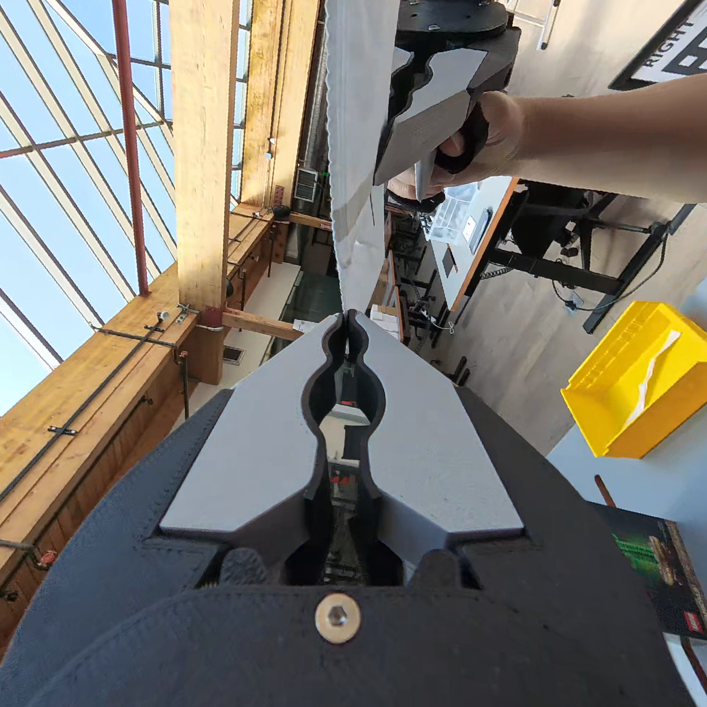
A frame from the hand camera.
Query: depth from camera for the spot at (256, 507)
(in centimeters)
Result: 6.8 centimetres
Query: If I'm looking through this camera, how far away is the spot at (185, 555)? (in centimeters)
Result: 6.1 centimetres
Query: The spot at (654, 291): less than 300 centimetres from camera?
Result: Yep
Query: please estimate depth for the spot at (683, 182)
(in centimeters)
Result: 31.7 centimetres
Query: what depth is the spot at (487, 206) at
(in centimeters)
Result: 185.9 centimetres
Query: Can you tell how far the spot at (218, 409) is from the camera? (in centimeters)
Result: 9.0 centimetres
